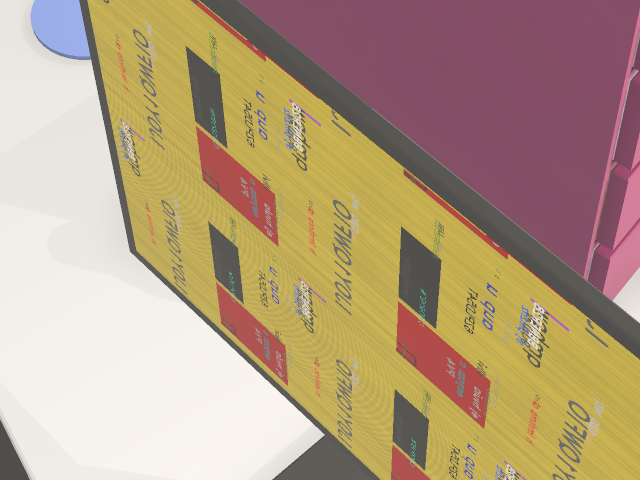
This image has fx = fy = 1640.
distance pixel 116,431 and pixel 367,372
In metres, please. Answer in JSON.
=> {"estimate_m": 0.266}
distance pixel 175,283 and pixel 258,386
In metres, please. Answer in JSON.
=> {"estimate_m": 0.110}
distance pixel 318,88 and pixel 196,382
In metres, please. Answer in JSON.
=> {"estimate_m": 0.419}
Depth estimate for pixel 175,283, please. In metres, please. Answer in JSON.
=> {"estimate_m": 1.003}
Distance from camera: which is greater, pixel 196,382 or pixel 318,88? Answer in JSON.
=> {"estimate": "pixel 196,382"}
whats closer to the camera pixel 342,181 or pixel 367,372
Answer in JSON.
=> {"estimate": "pixel 342,181"}
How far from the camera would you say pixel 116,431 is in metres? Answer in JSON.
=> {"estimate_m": 1.058}
